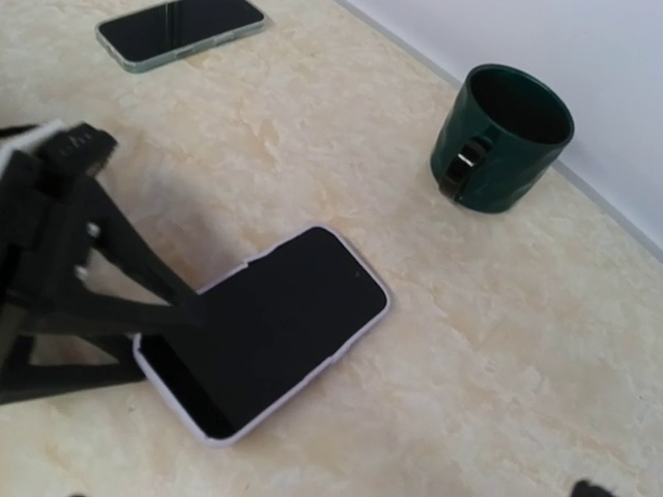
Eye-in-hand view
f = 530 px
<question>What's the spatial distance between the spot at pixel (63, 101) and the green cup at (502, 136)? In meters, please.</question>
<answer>0.326</answer>
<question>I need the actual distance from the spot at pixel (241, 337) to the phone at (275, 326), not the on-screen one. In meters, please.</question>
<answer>0.021</answer>
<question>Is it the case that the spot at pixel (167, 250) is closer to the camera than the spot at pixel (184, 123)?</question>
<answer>Yes</answer>
